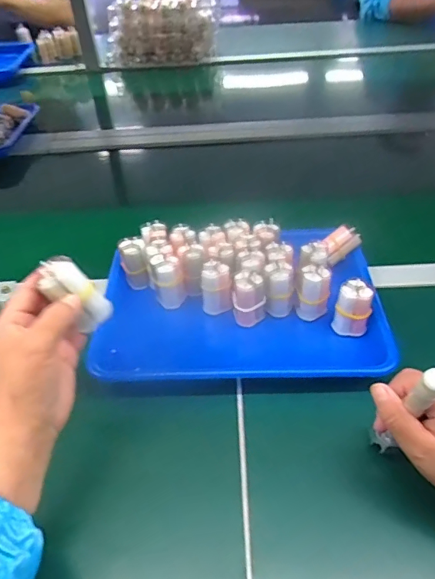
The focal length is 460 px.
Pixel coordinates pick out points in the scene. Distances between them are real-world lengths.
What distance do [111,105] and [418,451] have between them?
1318 mm

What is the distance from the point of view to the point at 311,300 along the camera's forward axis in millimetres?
537

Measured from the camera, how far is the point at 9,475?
13.58 inches

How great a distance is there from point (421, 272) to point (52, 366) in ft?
1.598

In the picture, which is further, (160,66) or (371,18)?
(371,18)

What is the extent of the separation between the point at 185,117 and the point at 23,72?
482mm

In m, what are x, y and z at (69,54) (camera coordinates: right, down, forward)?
(-0.437, -0.691, 1.360)

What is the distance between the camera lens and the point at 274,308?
55.8cm

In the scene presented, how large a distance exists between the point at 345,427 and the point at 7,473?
0.309m

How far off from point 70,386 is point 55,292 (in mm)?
89

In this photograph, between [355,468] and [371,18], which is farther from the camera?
[371,18]

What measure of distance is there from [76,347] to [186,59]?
110.6cm

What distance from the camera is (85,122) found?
1859mm

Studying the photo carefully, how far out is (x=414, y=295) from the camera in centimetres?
60.1

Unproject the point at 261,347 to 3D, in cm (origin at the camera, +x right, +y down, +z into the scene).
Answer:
(5.5, 7.4, 58.3)

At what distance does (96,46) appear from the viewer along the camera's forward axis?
4.182ft

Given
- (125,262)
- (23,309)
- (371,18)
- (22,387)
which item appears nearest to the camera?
(22,387)

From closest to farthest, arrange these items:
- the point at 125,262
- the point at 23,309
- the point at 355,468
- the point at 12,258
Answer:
the point at 23,309
the point at 355,468
the point at 125,262
the point at 12,258

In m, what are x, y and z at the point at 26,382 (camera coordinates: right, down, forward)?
(-0.145, 0.071, 0.351)

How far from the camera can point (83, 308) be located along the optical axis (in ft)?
1.319

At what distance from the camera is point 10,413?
0.351m

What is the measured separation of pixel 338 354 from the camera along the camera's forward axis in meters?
0.549

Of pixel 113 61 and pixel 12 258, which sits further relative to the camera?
pixel 113 61
